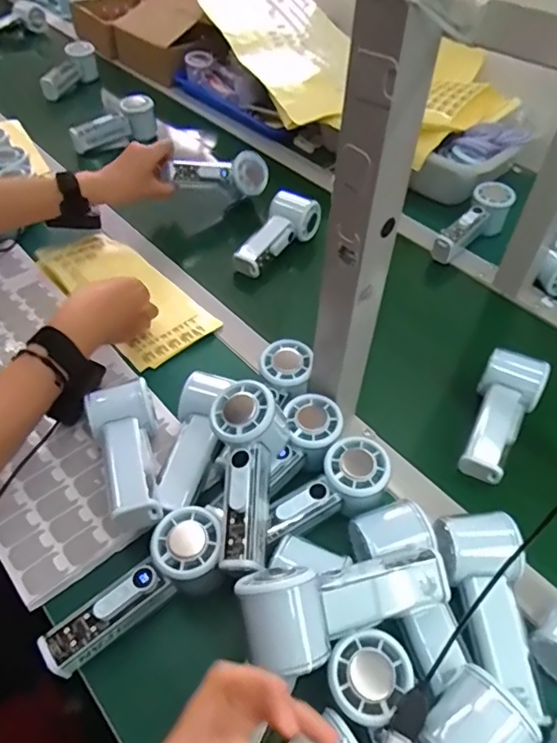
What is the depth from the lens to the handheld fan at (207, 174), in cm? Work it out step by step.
Edge pixels: (161, 173), (269, 173)
True span across the line of sight ≈ 15.9 cm
Span in pixels = 269 − 161 = 108 px
Focal length ≈ 540 px
Depth = focal length × true span ÷ span in pixels = 540 × 15.9 ÷ 108 = 79.5 cm
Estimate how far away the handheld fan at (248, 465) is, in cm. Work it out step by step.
Edge pixels: (246, 380), (258, 570)
True span across the line of sight ≈ 15.8 cm
Span in pixels = √((258 − 246)² + (570 − 380)²) = 190 px
Depth = focal length × true span ÷ span in pixels = 540 × 15.8 ÷ 190 = 44.9 cm
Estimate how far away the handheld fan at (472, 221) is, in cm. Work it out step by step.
Edge pixels: (506, 184), (442, 264)
True span across the line of sight ≈ 14.8 cm
Span in pixels = √((506 − 442)² + (264 − 184)²) = 102 px
Depth = focal length × true span ÷ span in pixels = 540 × 14.8 ÷ 102 = 78.4 cm
